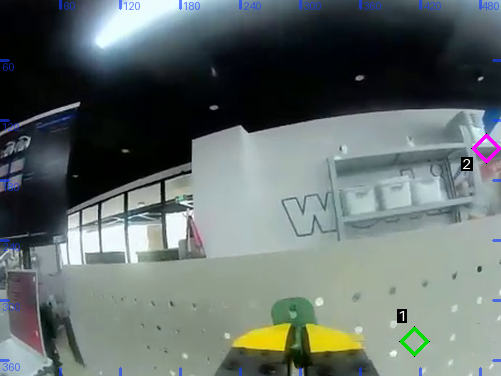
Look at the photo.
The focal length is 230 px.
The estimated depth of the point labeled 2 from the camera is 153cm.
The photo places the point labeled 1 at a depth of 11cm.
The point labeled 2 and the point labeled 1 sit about 286cm from each other.
